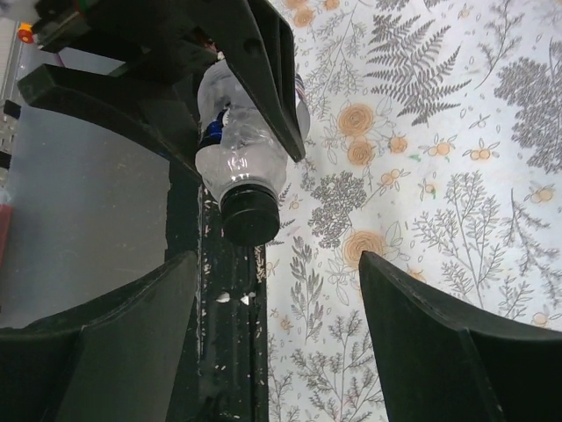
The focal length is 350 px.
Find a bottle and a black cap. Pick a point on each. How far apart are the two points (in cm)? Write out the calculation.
Bottle: at (241, 158), depth ≈ 18.5 cm
Black cap: at (248, 206), depth ≈ 16.8 cm
Offset across the image ≈ 2.7 cm
Depth offset = 18.5 - 16.8 = 1.7 cm
Total distance = sqrt(offset across the image^2 + depth offset^2) = sqrt(2.7^2 + 1.7^2) = 3.2 cm
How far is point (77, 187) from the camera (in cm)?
54.8
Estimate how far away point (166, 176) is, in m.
0.48
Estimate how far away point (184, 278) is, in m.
0.13
